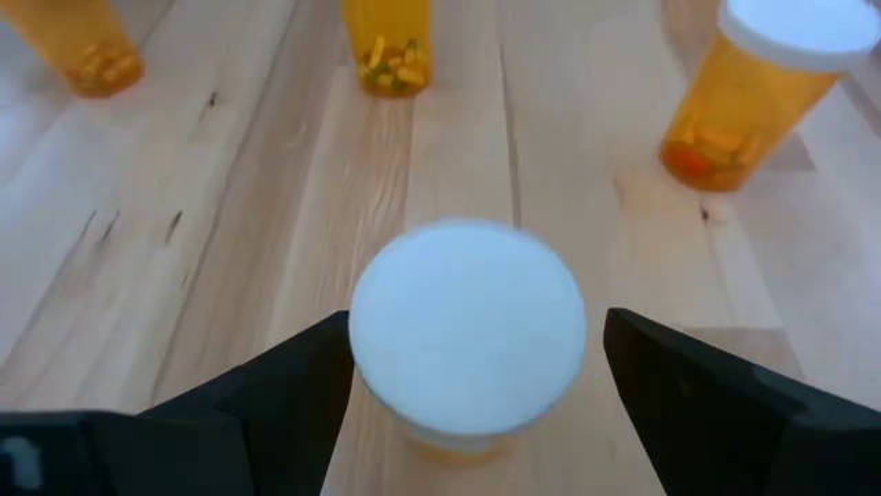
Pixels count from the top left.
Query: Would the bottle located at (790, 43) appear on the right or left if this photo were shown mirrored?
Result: left
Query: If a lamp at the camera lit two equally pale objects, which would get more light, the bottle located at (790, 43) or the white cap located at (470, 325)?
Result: the white cap
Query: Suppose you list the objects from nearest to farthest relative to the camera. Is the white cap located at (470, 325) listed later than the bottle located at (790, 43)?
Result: no
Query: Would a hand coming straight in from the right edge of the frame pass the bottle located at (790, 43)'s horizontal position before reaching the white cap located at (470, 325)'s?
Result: yes
